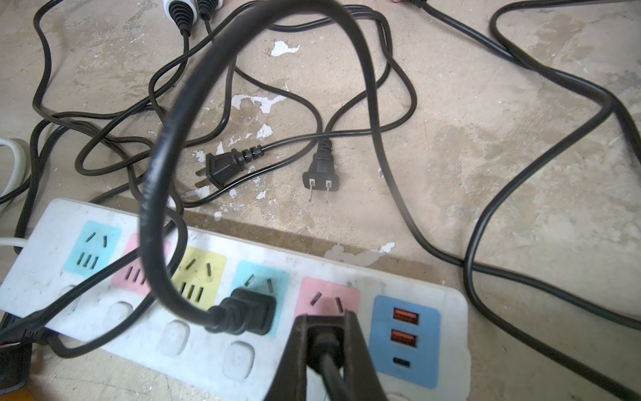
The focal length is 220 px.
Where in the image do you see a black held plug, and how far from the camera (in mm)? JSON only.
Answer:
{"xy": [324, 340], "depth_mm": 82}

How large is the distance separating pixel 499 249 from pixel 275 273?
0.149 metres

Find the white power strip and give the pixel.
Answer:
(42, 243)

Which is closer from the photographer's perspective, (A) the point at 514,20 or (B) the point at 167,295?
(B) the point at 167,295

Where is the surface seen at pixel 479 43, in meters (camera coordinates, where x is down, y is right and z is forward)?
(-0.135, 0.150, 0.208)

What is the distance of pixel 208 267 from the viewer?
0.142 metres

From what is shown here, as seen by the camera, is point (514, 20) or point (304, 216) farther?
point (514, 20)

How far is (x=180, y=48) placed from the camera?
0.265 m

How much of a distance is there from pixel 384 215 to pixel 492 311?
3.36 inches

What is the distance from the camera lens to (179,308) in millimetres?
69

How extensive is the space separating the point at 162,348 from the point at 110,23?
0.396m

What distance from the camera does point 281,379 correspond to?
0.203 feet

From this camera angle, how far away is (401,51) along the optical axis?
21.7 cm

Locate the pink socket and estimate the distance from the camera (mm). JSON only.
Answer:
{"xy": [329, 294], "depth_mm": 128}

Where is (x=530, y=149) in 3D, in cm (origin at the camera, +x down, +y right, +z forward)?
(-3.6, 16.1, 17.0)

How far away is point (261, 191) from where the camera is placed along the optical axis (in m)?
0.189

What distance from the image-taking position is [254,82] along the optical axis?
225 mm

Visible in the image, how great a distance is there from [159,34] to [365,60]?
12.44 inches

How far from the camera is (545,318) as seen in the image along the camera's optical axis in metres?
0.136
